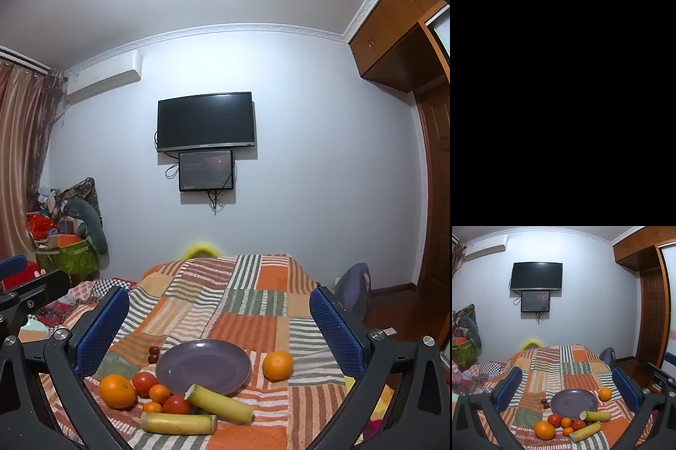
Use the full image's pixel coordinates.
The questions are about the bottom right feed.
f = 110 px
Q1. quick q: the purple plate at column 574, row 403 under 0.96 m from the cam? True or false?
A1. true

Q2. Which is nearer in depth, the patchwork-covered counter at column 549, row 378 or the point at column 485, row 303?
A2. the patchwork-covered counter at column 549, row 378

Q3. How much distance separates the camera from the point at column 604, row 374?
A3. about 0.610 m

